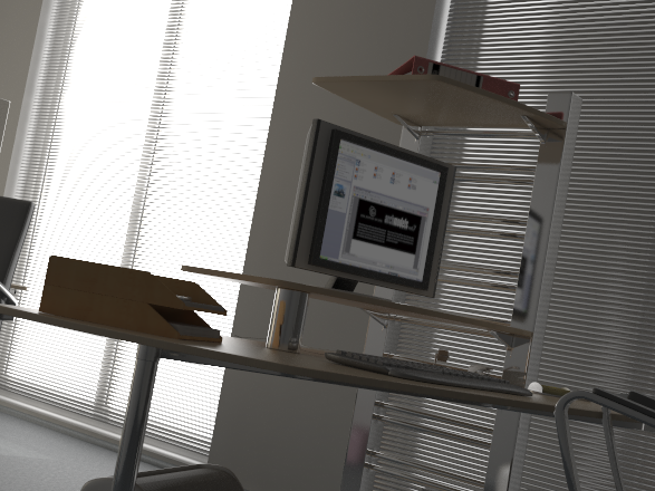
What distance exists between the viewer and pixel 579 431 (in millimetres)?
3580

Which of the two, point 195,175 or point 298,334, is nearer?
point 298,334

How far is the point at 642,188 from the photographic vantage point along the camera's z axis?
11.8 ft

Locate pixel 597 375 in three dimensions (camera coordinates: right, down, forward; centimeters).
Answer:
(95, 46, 358)

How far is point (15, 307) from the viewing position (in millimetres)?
1947

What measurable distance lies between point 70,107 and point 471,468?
3366mm

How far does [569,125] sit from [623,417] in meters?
0.92

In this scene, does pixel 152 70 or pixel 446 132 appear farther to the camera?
pixel 152 70

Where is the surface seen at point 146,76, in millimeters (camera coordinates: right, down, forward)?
(-977, -914, 5295)

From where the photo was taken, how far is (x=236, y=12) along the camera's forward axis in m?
4.96

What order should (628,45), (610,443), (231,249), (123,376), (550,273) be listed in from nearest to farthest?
(610,443) < (550,273) < (628,45) < (231,249) < (123,376)

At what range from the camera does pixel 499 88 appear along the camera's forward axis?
107 inches

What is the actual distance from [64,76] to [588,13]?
321 centimetres

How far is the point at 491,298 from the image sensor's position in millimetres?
3872

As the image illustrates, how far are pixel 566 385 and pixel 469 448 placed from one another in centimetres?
46

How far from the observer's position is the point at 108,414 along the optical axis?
16.5 feet

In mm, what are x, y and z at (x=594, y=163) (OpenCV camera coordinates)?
(982, -303, 3722)

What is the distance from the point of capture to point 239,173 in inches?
188

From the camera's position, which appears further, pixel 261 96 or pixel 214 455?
pixel 261 96

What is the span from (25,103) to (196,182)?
1.58m

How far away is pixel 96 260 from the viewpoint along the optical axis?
5.47m

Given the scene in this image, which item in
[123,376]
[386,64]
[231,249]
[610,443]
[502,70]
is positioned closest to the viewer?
[610,443]

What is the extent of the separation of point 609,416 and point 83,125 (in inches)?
161
